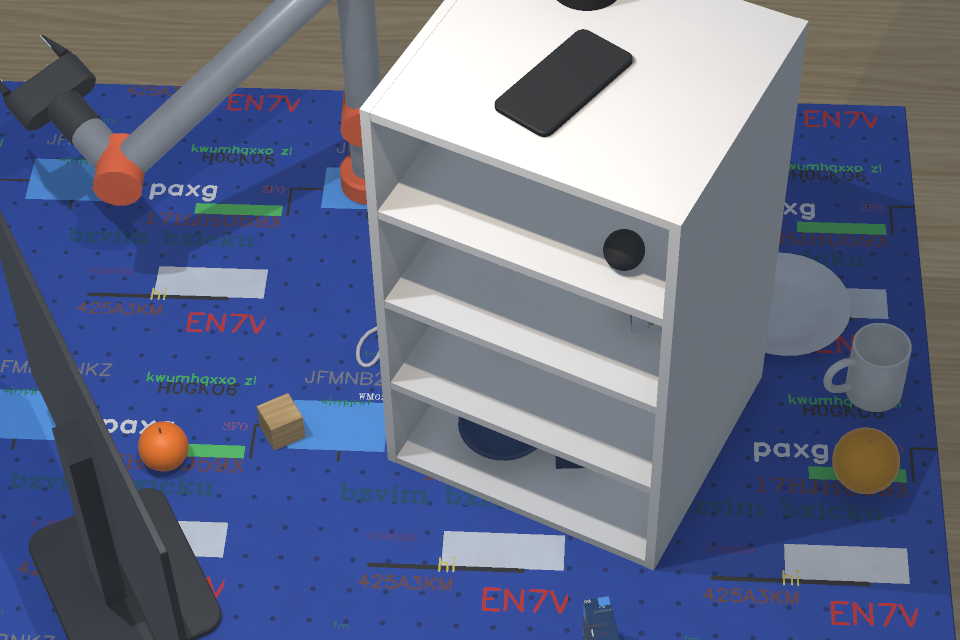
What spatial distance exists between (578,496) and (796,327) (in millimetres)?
384

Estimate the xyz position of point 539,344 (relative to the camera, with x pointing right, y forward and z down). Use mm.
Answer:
(64, 2376, 26)

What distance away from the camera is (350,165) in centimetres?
292.0

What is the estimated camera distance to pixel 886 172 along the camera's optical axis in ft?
9.66

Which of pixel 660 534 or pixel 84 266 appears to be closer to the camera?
pixel 660 534

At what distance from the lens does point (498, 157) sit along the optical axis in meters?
2.15

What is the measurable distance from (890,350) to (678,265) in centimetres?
64.1

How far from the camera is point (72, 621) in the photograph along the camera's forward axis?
2501 mm

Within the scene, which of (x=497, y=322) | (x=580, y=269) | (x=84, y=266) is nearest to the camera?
(x=580, y=269)

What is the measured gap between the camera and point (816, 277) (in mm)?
2812

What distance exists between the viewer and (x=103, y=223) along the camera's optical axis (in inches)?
114.49

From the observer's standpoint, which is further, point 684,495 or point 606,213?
point 684,495

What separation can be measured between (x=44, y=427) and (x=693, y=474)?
79.2cm

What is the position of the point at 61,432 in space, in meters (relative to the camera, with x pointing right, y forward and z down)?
(-0.443, 2.335, 0.119)

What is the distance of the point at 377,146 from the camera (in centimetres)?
224.6

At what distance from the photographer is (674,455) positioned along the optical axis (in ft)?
7.96

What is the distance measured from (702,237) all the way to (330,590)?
655 millimetres
